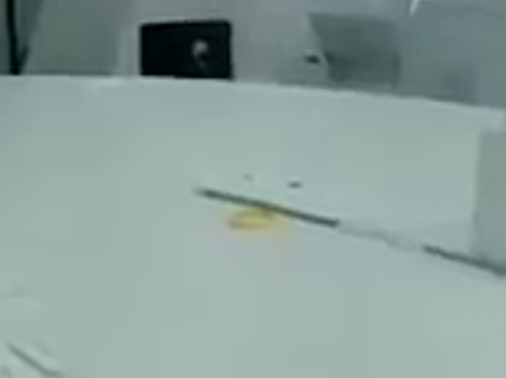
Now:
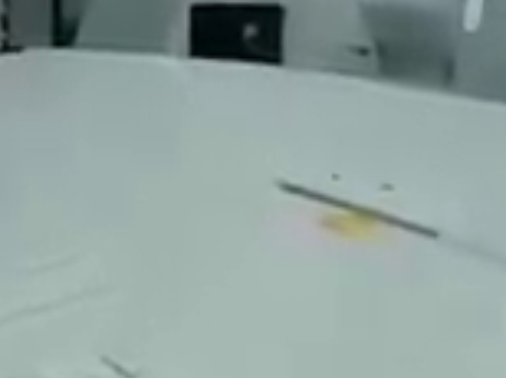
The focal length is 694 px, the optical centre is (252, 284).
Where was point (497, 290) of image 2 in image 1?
[384, 270]
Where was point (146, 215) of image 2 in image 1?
[66, 225]
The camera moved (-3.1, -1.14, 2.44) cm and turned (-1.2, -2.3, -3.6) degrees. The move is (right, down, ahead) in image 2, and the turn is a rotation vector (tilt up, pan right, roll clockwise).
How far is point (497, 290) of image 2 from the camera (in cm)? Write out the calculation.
In image 1: (384, 270)
Lens distortion: too large to triangulate
Depth by eye ≈ 27.9 cm
